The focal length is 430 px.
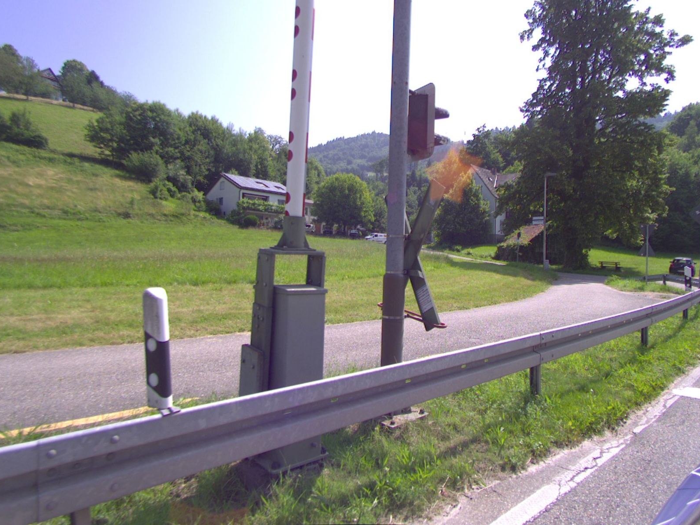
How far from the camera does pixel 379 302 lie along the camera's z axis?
10152 mm

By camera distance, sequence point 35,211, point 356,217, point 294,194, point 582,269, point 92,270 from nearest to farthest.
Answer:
point 294,194, point 92,270, point 582,269, point 35,211, point 356,217

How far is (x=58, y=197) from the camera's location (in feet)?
180

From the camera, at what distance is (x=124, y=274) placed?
10.9 m

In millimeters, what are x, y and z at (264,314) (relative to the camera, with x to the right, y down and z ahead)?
(-1587, 937, 8126)

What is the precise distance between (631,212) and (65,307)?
39686 mm

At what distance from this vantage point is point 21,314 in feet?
22.3

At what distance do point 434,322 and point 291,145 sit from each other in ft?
19.7

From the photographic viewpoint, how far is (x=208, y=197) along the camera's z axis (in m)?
78.7

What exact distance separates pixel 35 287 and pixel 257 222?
60266 mm

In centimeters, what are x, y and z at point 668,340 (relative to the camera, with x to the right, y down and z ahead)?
(553, 131, 748)

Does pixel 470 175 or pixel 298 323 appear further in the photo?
pixel 470 175

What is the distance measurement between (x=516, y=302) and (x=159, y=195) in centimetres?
6649

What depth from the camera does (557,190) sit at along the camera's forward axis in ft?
127

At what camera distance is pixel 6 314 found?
686 centimetres

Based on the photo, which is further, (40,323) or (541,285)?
(541,285)

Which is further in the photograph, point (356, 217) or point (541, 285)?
point (356, 217)

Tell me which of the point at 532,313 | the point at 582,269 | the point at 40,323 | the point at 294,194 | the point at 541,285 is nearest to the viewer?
the point at 294,194

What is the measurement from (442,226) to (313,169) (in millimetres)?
72827

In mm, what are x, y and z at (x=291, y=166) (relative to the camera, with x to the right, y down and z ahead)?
(-403, -642, 3003)

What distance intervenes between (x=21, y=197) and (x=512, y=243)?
5669cm

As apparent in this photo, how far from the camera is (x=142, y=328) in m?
6.60

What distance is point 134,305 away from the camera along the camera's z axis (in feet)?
26.2
